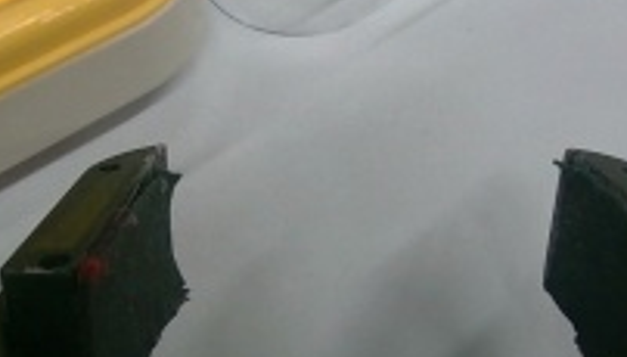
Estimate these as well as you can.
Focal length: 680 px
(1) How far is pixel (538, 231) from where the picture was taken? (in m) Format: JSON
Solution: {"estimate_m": 0.130}
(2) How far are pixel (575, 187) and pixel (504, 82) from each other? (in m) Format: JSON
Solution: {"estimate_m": 0.057}
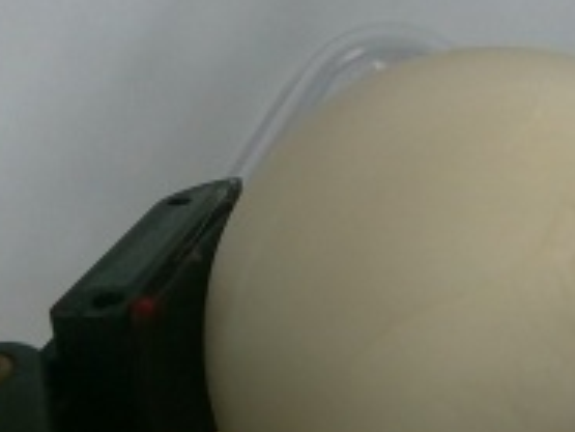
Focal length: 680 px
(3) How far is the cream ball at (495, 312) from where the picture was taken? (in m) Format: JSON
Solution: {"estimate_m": 0.065}
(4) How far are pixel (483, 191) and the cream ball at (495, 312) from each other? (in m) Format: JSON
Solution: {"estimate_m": 0.012}
